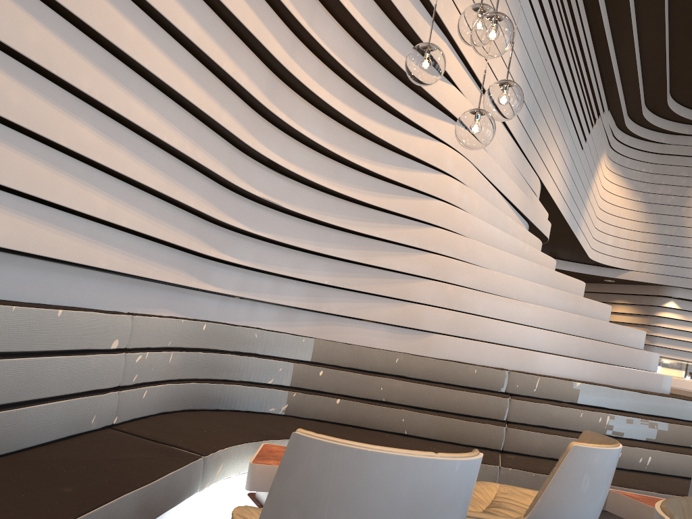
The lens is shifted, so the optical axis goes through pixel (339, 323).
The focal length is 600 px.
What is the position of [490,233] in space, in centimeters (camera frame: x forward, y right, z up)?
(458, 116, 70)

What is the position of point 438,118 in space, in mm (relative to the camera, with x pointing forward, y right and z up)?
(3892, 652, 1341)

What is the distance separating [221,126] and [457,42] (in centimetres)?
188

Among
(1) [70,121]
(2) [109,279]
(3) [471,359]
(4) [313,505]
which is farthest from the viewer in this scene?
(3) [471,359]

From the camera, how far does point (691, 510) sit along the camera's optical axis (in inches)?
57.2

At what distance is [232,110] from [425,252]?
1814 millimetres

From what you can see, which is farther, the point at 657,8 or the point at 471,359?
the point at 657,8

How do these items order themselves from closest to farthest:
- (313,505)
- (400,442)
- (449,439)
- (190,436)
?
1. (313,505)
2. (190,436)
3. (400,442)
4. (449,439)

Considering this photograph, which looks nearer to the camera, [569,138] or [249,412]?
[249,412]

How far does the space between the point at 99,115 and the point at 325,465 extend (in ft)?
4.81

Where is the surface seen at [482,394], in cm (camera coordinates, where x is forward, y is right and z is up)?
(408, 98, -48)

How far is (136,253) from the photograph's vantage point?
2.60 meters

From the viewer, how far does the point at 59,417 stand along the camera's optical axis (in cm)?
233

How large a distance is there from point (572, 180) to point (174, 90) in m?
6.74

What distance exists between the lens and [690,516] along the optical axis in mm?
1443

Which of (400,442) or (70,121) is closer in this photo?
(70,121)

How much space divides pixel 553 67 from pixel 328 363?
4208 mm

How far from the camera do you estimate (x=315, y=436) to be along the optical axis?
147cm

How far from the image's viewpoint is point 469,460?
153 centimetres

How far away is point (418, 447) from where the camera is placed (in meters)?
3.64

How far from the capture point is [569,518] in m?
2.20

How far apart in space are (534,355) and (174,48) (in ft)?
10.8

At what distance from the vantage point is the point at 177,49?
2.25 metres
